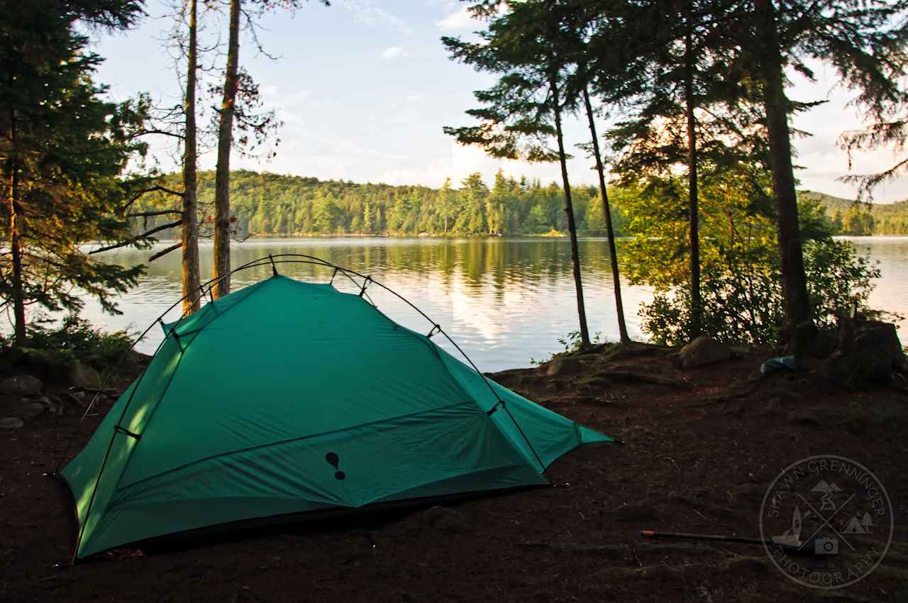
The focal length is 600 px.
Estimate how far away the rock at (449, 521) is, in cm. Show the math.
Opposite edges: (420, 516), (472, 526)
True size ≈ 34.9 cm
Size in pixels = √((472 − 420)² + (526 − 516)²) = 53 px
Depth = focal length × true size / size in pixels = 600 × 34.9 / 53 = 395.1 cm
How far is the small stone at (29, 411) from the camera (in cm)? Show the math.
Opposite edges: (18, 410), (43, 412)
True size ≈ 28.6 cm
Size in pixels = √((43 − 18)² + (412 − 410)²) = 25 px
Depth = focal length × true size / size in pixels = 600 × 28.6 / 25 = 686.4 cm
